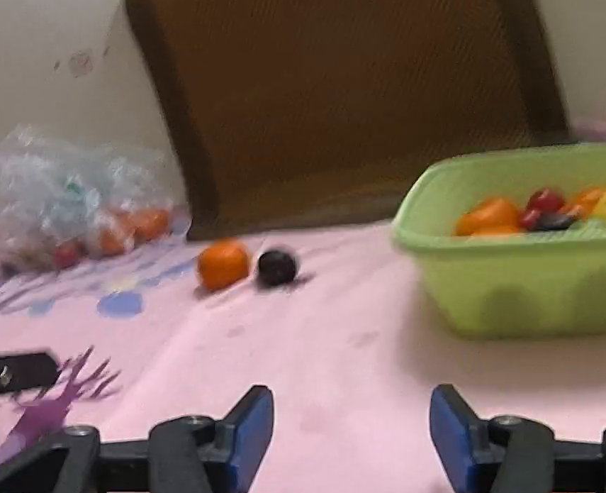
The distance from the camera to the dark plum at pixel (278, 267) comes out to 34.1 centimetres.
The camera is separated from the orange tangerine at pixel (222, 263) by 34.9 centimetres.
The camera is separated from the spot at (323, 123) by 49.3 centimetres.
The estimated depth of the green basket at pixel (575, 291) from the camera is 19.3 centimetres.
